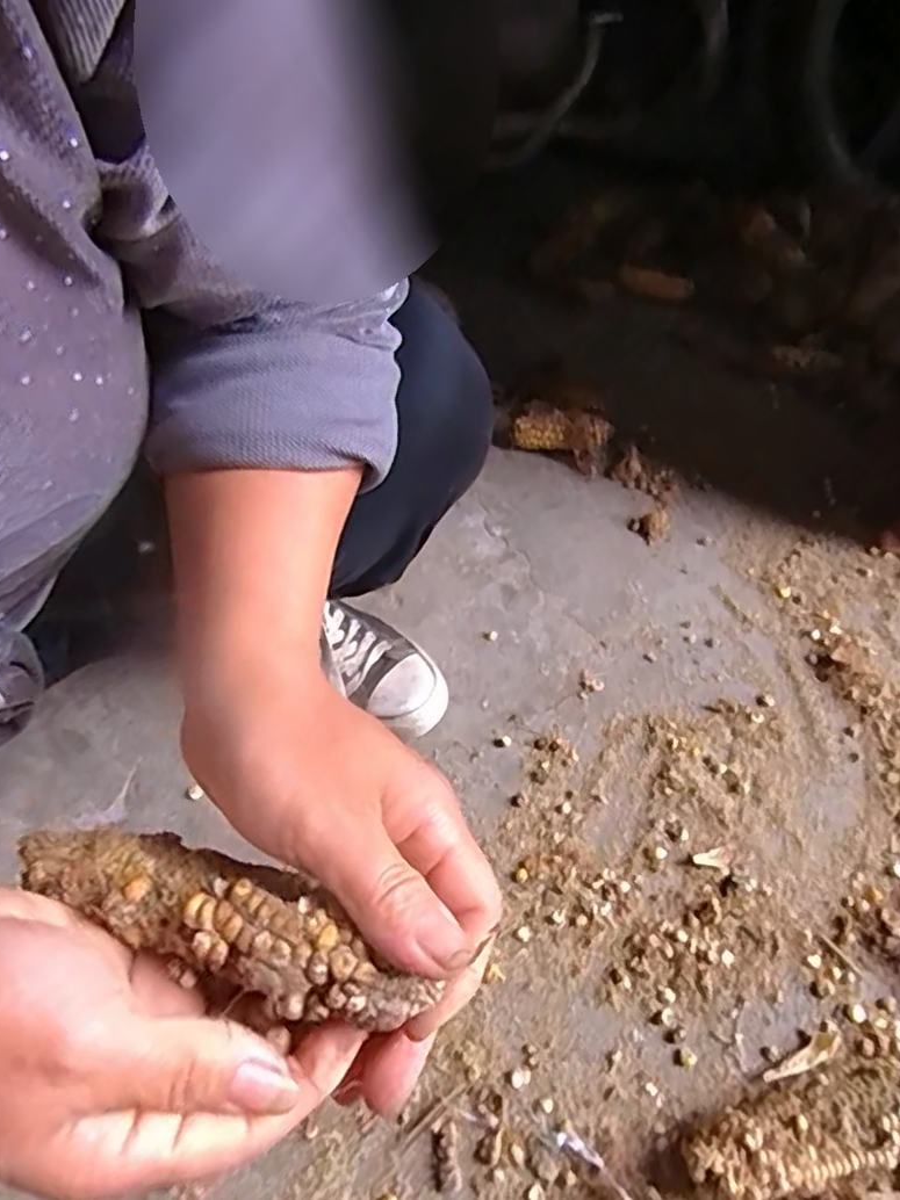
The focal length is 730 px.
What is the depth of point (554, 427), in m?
0.760
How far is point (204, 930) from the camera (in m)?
0.193
